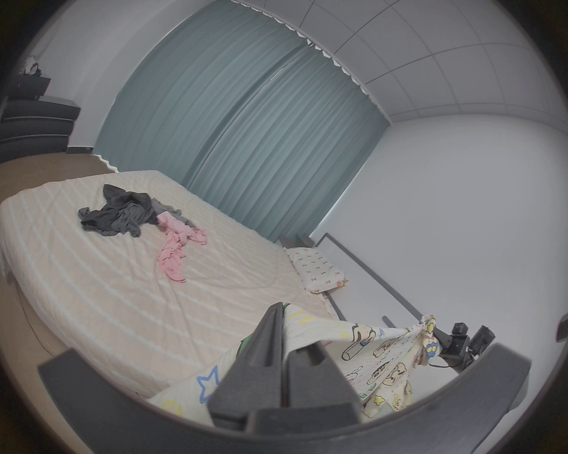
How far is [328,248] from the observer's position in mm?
1692

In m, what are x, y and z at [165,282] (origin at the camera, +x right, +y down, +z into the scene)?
(-0.424, 0.200, 0.453)

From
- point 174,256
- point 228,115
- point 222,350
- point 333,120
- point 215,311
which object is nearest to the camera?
point 222,350

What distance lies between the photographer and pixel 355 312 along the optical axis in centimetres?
101.0

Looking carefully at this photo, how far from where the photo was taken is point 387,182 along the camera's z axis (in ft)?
4.73

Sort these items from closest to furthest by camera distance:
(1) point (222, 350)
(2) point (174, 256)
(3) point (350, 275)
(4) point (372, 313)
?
(1) point (222, 350)
(2) point (174, 256)
(4) point (372, 313)
(3) point (350, 275)

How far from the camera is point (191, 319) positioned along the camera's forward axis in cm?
40.4

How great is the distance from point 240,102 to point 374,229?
1953mm

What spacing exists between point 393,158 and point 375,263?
1335mm

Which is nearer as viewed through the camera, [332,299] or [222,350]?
[222,350]

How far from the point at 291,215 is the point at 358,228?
0.86 meters

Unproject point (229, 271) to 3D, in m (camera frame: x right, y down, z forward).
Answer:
(-0.287, 0.237, 0.776)

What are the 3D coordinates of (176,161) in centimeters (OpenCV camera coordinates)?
(-121.1, -74.8, 144.5)

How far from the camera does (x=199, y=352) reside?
32.4 centimetres

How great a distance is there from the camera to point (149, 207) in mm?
596

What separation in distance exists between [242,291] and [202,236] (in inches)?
16.76

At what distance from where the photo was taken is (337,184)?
2002 mm

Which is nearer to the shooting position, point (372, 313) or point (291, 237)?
point (372, 313)

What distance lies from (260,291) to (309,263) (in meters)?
0.76

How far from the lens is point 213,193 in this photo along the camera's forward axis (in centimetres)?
167.3

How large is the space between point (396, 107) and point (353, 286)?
2.42m

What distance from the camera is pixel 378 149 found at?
5.993 ft

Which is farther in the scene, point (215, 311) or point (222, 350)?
point (215, 311)
